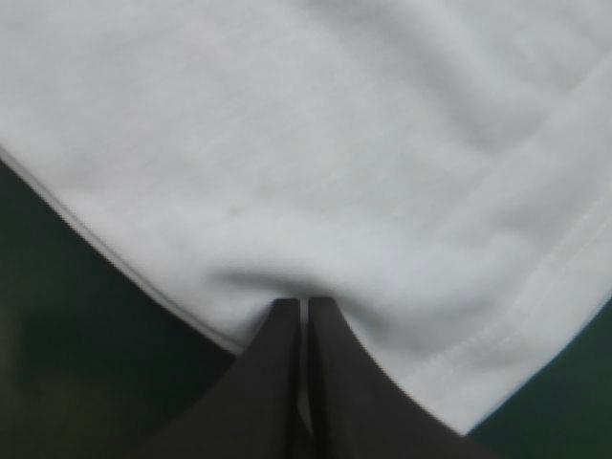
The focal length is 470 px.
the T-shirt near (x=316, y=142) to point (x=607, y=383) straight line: 5 inches
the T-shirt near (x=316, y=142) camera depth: 5 inches
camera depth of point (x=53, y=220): 4 inches
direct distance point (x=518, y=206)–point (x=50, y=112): 5 inches
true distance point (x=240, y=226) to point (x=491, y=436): 4 inches
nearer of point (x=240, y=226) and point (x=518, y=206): point (x=240, y=226)
